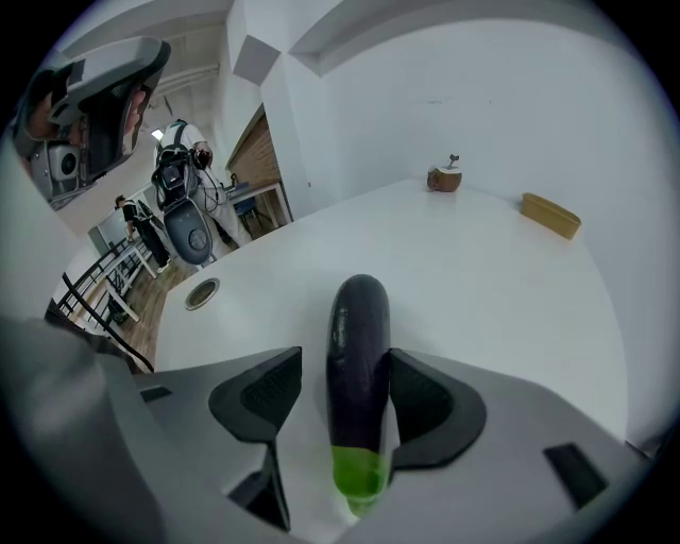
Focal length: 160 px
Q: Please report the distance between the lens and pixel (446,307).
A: 14 cm
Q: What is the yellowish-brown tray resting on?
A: The tray is resting on the white table, near the wall.
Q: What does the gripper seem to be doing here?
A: It seems to be picking up or putting down an eggplant on the table.
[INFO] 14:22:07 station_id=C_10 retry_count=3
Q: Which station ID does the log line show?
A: C_10
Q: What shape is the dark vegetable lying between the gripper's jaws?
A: Long and rounded, like a cylinder
